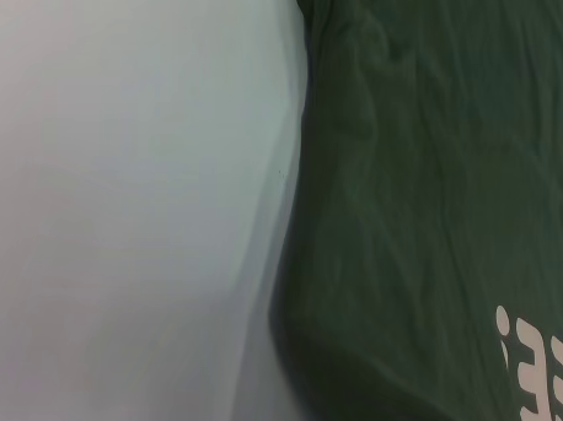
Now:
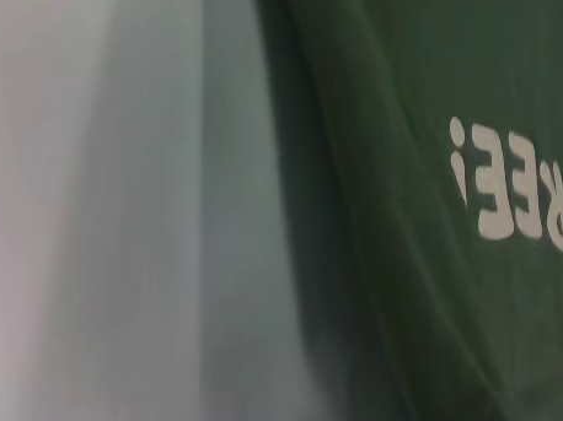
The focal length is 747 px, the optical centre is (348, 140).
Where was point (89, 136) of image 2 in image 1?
out of view
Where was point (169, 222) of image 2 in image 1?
out of view
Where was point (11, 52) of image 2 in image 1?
out of view
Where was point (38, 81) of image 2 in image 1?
out of view
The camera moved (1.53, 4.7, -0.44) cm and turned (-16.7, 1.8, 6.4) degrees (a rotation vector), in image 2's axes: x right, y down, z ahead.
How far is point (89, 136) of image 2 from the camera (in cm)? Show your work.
In image 1: out of view, so can't triangulate
Estimated depth ~ 17.8 cm
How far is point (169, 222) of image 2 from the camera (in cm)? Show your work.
In image 1: out of view, so can't triangulate
Estimated depth ~ 19.2 cm
